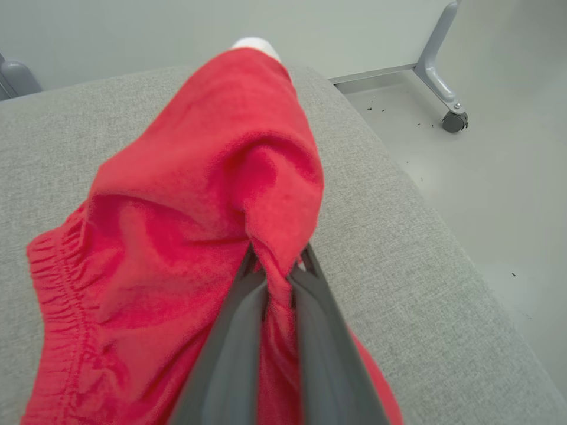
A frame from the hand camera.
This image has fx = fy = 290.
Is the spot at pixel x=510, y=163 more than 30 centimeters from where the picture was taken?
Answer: Yes
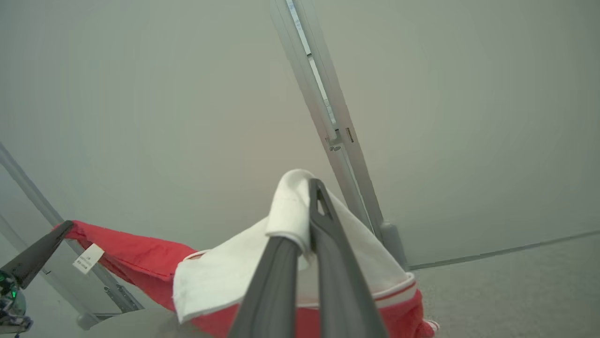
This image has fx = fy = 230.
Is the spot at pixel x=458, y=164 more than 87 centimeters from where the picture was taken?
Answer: No
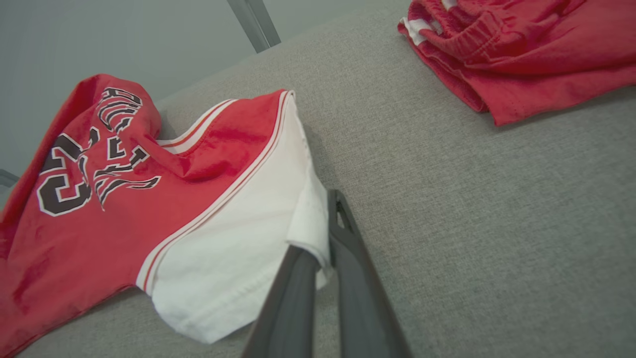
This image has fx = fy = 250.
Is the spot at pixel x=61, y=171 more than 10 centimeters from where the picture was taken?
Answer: Yes
